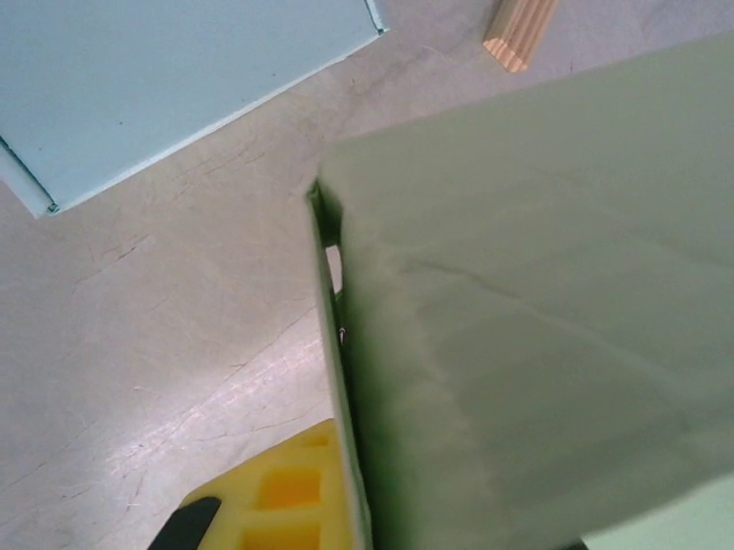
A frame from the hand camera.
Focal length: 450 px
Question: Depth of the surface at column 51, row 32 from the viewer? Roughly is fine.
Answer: 14 centimetres or so.

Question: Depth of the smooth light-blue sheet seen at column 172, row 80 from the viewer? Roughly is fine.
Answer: 16 centimetres or so.

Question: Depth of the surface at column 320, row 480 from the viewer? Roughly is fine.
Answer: 7 centimetres or so.

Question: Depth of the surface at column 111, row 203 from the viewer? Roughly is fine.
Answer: 19 centimetres or so.

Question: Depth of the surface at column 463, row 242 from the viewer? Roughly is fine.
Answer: 7 centimetres or so.

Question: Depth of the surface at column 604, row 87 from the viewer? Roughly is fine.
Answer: 9 centimetres or so.

